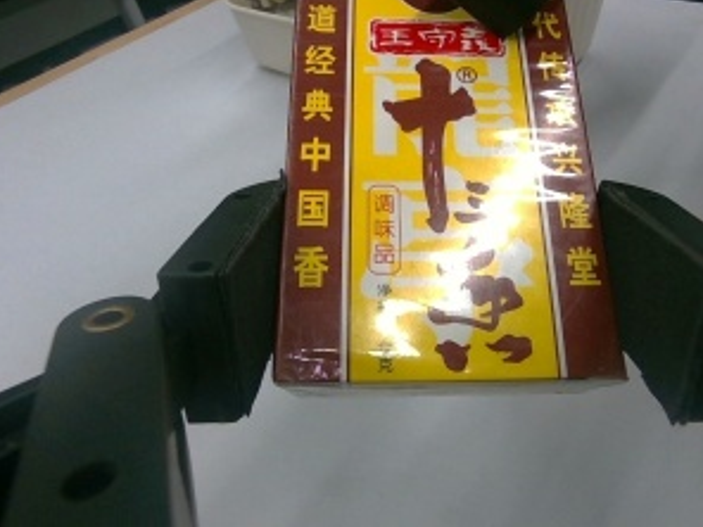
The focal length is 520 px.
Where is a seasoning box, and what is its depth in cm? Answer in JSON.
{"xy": [445, 290], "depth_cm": 8.1}
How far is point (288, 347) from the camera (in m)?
0.076
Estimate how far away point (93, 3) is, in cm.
152.2
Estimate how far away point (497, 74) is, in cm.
9.5
